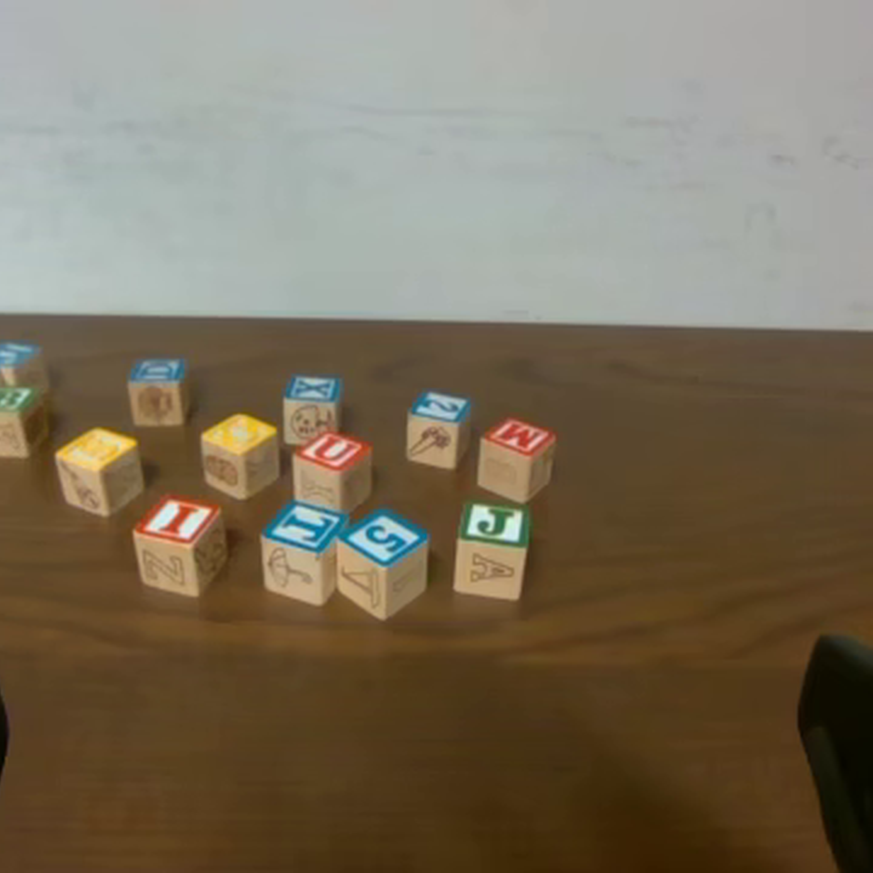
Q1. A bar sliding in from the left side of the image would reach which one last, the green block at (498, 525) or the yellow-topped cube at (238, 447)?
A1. The green block.

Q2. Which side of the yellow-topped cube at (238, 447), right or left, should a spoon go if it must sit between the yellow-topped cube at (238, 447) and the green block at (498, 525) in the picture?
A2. Right.

